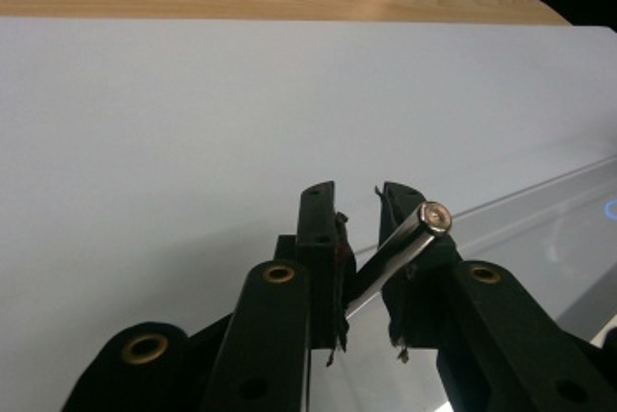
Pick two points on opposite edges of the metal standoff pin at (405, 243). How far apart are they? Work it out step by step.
True size ≈ 2.8 cm
Edges: (351, 290), (446, 208)
Size in the image = sqrt((446 - 351)^2 + (290 - 208)^2) = 125 px
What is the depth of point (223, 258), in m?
0.140
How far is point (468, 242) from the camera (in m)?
0.182
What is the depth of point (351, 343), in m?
0.136
